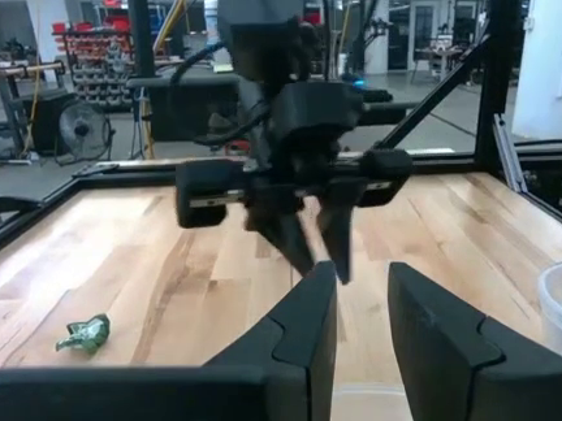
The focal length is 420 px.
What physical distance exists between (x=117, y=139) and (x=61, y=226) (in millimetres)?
3259

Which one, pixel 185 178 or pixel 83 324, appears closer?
pixel 185 178

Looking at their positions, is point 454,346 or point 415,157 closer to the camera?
point 454,346

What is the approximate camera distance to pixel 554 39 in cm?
299.4

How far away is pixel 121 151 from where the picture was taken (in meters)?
3.436

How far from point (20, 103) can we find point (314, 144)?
12.908 ft

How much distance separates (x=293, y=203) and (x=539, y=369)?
0.251 m

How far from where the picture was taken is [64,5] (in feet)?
13.110

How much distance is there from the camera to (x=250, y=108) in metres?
0.313

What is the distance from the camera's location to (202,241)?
543mm

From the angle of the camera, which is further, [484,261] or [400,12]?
[400,12]

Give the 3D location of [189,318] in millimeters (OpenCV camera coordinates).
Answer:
(-82, 99, 396)

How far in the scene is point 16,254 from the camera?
54.3cm

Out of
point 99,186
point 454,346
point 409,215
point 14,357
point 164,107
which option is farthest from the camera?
point 164,107

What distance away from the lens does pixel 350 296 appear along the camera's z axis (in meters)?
0.410

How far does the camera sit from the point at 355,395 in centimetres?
29.8

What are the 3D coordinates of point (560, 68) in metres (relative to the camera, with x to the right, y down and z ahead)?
(2.167, -1.110, 3.032)

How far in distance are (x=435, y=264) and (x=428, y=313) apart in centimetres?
40.5

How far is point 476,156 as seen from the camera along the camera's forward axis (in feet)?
2.394

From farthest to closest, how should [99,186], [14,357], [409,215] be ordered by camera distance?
[99,186]
[409,215]
[14,357]

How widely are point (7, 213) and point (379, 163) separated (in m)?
0.575

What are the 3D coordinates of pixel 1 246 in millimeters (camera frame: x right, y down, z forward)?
(-344, 44, 559)

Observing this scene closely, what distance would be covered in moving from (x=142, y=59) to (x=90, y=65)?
11.062 feet
